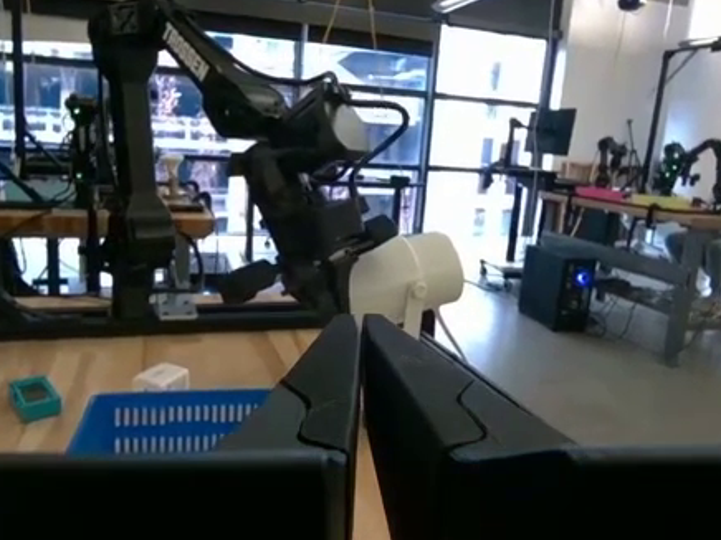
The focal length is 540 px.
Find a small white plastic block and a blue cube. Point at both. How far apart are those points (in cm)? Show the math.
Small white plastic block: pixel (164, 377), depth ≈ 53.9 cm
Blue cube: pixel (32, 393), depth ≈ 52.8 cm
Gap in the image plane ≈ 12.9 cm
Depth gap = 53.9 - 52.8 = 1.1 cm
Straight-line distance = √(gap in the image plane² + depth gap²) = √(12.9² + 1.1²) = 12.9 cm
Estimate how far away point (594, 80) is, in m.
4.387
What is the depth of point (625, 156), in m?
3.518
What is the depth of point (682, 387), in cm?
261.2
